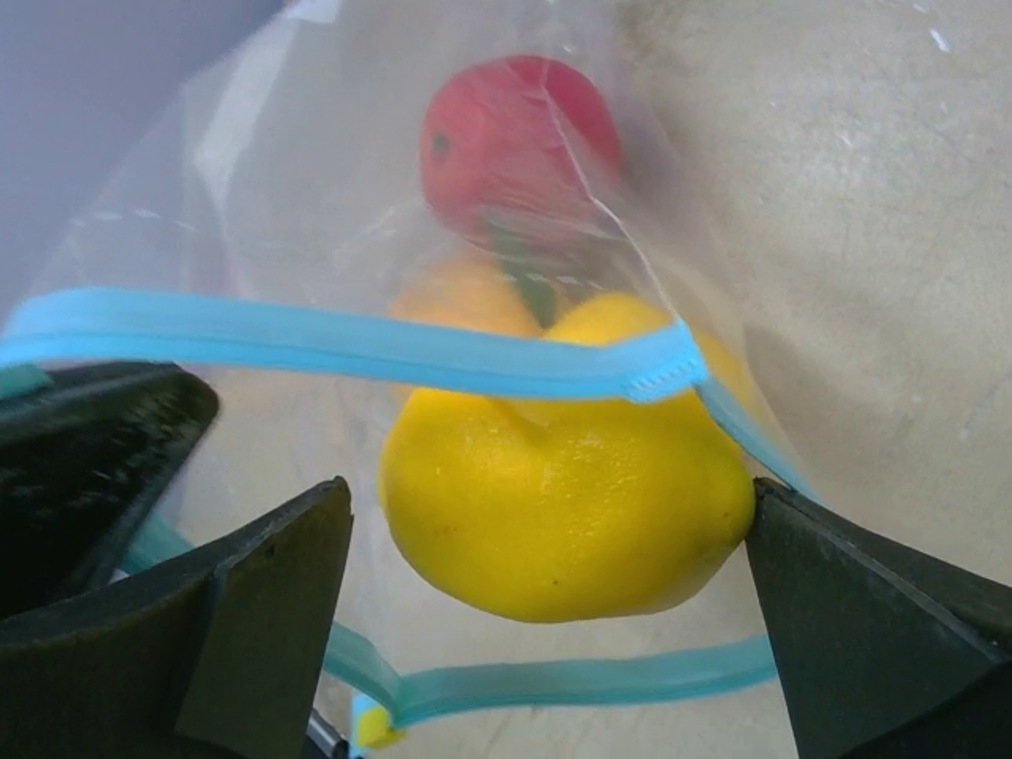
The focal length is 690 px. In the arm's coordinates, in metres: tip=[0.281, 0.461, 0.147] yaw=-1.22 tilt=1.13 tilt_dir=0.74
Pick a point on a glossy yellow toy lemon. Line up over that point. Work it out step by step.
Glossy yellow toy lemon: pixel (568, 475)
Spot straight below the gripper: (546, 510)
Error right in the picture: about 0.022 m
Error up in the picture: about 0.006 m
Picture right, in the arm's axes = (cos(yaw), sin(yaw)) = (cos(-1.22), sin(-1.22)) = (0.344, -0.939)
Picture up, in the arm's axes = (-sin(yaw), cos(yaw)) = (0.939, 0.344)
Move = error right * picture right + error up * picture up = 0.022 * (0.344, -0.939) + 0.006 * (0.939, 0.344) = (0.013, -0.019) m
Goal = tip + move = (0.281, 0.461) + (0.013, -0.019) = (0.294, 0.442) m
Length of the move = sqrt(0.013^2 + (-0.019)^2) = 0.023 m
Lined up before moving (within 0.02 m)? 0.023 >= 0.02, so no
